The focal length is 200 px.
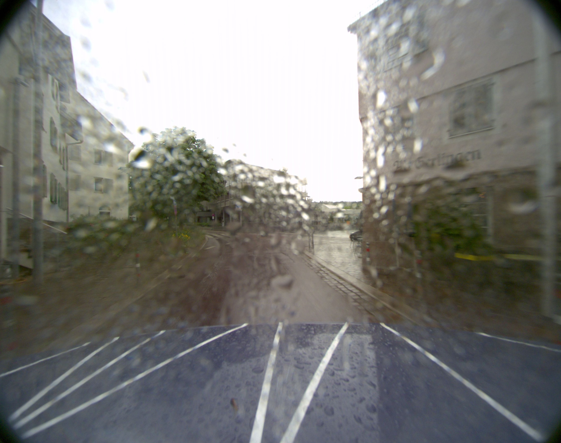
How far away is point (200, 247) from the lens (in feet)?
44.8

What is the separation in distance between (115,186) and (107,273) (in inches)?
833

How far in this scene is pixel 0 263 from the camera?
15.0 feet

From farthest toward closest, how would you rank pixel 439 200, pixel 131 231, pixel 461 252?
pixel 131 231
pixel 439 200
pixel 461 252

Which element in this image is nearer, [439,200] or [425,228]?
[425,228]

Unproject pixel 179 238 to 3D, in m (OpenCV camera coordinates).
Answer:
(-6.36, 0.90, 12.27)

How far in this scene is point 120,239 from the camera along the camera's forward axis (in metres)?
10.2

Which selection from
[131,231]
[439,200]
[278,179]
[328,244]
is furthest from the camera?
[278,179]

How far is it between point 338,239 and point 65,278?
21322 mm

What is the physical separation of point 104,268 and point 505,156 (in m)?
12.9

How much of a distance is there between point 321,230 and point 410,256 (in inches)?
1432

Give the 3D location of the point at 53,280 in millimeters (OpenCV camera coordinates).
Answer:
(-6613, 1651, 5700)

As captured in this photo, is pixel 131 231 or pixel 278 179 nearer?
pixel 131 231

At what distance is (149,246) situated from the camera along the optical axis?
41.6 feet

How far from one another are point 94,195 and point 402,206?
28121 millimetres

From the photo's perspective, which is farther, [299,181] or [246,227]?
[299,181]

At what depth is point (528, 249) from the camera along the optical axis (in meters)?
4.50

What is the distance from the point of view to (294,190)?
5423cm

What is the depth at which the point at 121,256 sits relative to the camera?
371 inches

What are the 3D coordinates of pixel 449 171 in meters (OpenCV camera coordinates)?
(4.51, -1.40, 5.28)

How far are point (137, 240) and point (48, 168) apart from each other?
309 inches

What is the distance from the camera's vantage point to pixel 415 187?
567 centimetres

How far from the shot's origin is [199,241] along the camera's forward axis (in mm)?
13777
